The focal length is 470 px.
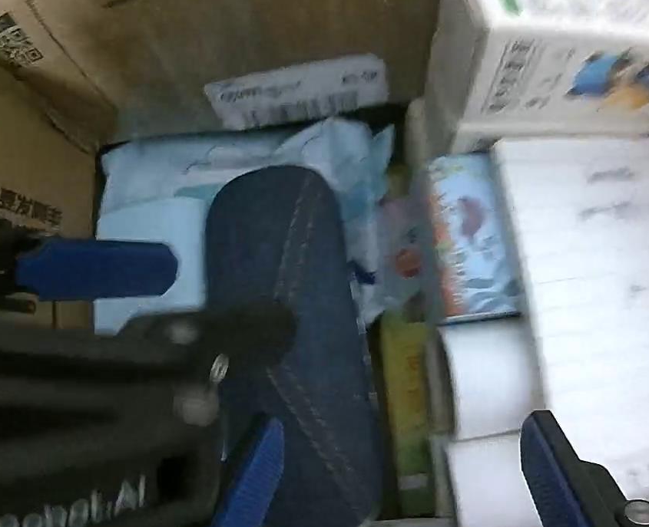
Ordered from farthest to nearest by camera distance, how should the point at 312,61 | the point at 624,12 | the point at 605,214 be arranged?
1. the point at 312,61
2. the point at 605,214
3. the point at 624,12

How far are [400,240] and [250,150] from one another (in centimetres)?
9.8

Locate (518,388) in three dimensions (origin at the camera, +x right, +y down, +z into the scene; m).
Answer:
(0.073, 0.047, 0.164)

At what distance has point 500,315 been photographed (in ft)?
0.572

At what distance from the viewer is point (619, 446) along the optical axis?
141 mm

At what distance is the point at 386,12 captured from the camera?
7.66 inches

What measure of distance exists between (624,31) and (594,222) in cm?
7.7

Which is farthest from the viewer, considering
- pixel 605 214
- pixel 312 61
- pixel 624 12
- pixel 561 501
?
pixel 312 61

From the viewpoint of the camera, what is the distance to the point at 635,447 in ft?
0.459

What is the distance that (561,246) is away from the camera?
0.165 m

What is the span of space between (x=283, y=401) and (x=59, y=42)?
19.2 cm

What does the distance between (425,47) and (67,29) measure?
0.170 metres

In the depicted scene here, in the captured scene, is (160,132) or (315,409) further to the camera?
(160,132)

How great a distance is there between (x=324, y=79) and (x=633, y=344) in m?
0.190

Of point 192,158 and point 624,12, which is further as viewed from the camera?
point 192,158

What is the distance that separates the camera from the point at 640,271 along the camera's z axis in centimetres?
15.7

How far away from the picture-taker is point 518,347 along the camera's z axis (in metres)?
0.168

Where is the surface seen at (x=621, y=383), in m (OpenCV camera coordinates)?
(0.110, 0.044, 0.148)

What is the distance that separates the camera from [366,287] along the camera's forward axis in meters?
0.229

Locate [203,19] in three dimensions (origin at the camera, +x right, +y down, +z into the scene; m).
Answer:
(-0.057, -0.107, 0.186)

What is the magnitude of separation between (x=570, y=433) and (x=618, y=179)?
107 mm

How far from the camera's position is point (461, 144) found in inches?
7.49

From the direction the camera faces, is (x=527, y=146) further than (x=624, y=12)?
Yes
